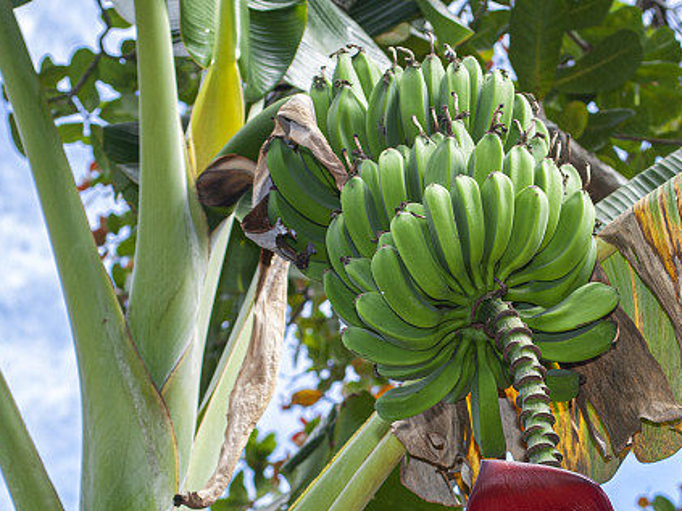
Prompt: At what distance from the camera does the banana stem near column 524, row 379 appear? Roughly is fine.
Response: 1.3 m

Prompt: What's the distance from my viewpoint to the green banana near column 487, row 408? Roughly is fine.
Response: 1.4 m

Prompt: Not the pixel distance, the real one: how far is the banana stem near column 524, row 379 from the banana bunch near column 463, row 261? Roughly is fine.
Response: 0.2 m

Prompt: Quick one: depth of the banana bunch near column 463, row 261? Roughly is fine.
Response: 1.4 m

Prompt: Would you say the spot at pixel column 473, row 299 sits under 0.9 m away from the camera? Reply YES or NO.
Response: NO

Prompt: At what distance from the camera does the spot at pixel column 505, row 249 appear? Roughly is fine.
Response: 1.4 m

Prompt: Give me the depth of the spot at pixel column 407, row 324. Roughly is fine.
Response: 1.5 m

